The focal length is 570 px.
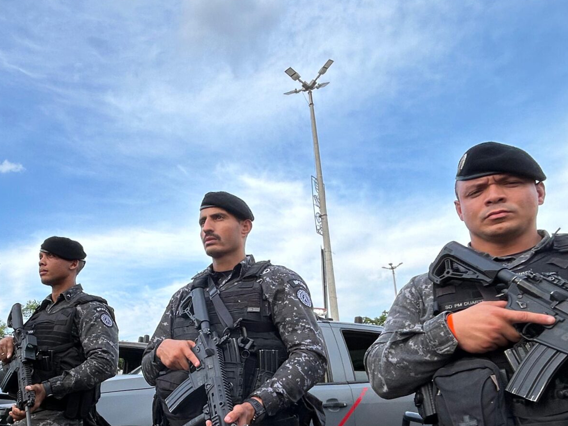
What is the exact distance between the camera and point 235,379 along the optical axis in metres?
2.01

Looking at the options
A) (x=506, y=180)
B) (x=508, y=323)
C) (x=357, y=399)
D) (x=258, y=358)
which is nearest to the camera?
(x=508, y=323)

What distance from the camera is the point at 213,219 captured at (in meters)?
2.35

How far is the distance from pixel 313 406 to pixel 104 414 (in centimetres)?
162

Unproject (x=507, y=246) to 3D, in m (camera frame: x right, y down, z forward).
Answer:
(0.60, 0.11, 1.74)

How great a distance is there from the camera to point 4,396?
3.62 meters

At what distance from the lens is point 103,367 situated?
105 inches

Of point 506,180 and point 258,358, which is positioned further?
point 258,358

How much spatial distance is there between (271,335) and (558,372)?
103 centimetres

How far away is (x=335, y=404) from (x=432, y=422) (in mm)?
2540

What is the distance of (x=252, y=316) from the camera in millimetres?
2195

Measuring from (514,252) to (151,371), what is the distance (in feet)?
4.40

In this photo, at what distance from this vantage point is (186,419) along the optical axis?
2026 mm

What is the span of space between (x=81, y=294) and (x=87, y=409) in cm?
67

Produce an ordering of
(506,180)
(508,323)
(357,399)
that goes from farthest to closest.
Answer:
(357,399)
(506,180)
(508,323)

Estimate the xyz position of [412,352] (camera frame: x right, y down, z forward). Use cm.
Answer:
(33, 37, 155)

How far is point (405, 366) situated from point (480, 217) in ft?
1.52

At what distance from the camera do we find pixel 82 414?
262 centimetres

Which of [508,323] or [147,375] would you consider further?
[147,375]

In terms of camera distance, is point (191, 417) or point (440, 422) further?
point (191, 417)

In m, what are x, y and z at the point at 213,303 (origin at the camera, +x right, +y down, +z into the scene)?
(-0.28, 0.36, 2.24)

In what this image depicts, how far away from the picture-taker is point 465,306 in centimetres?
162

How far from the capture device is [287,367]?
2.00 meters
